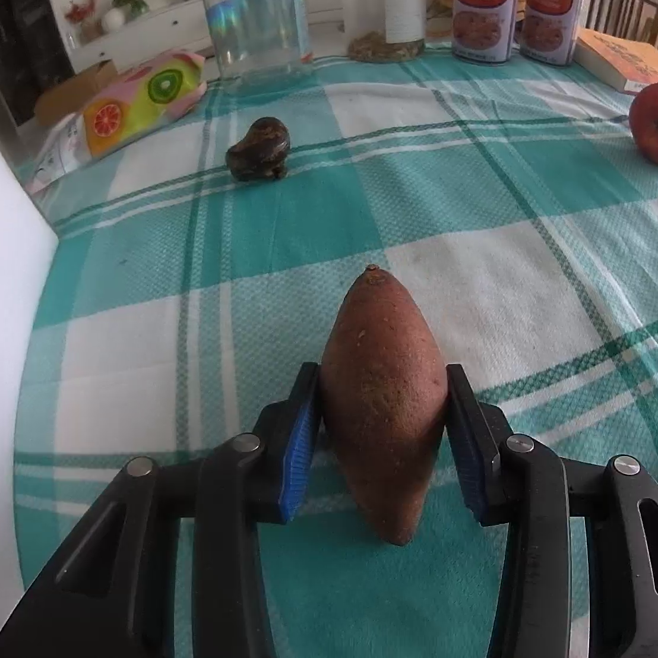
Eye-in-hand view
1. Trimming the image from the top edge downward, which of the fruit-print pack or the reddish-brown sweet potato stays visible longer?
the reddish-brown sweet potato
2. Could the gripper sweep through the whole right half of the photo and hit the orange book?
yes
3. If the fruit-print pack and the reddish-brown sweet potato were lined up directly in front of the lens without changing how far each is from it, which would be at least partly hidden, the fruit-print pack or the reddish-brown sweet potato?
the fruit-print pack
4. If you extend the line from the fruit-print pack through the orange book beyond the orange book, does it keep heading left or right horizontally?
right
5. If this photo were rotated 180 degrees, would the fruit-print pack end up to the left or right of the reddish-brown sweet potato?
right
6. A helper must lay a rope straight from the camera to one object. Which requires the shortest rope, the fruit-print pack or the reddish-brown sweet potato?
the reddish-brown sweet potato
